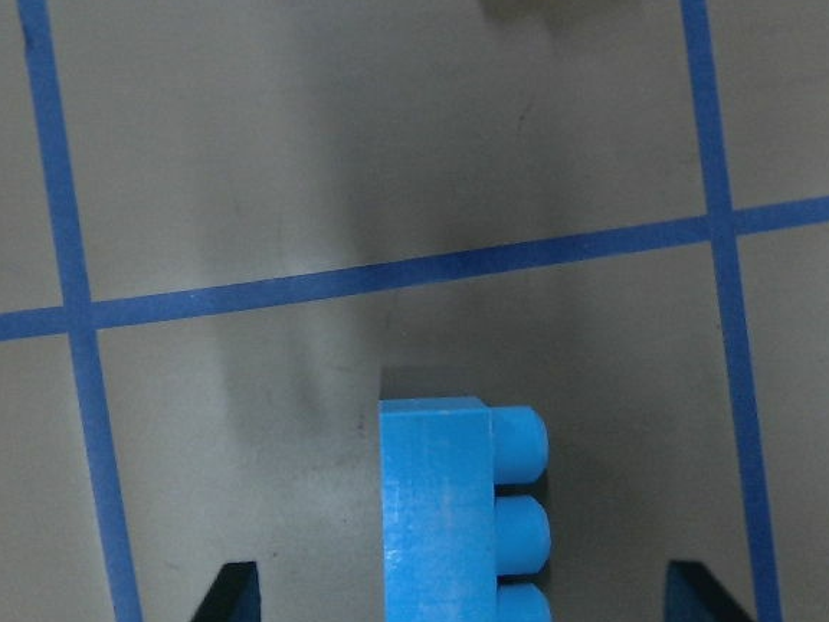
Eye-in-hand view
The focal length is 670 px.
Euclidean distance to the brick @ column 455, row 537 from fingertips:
5.8 cm.
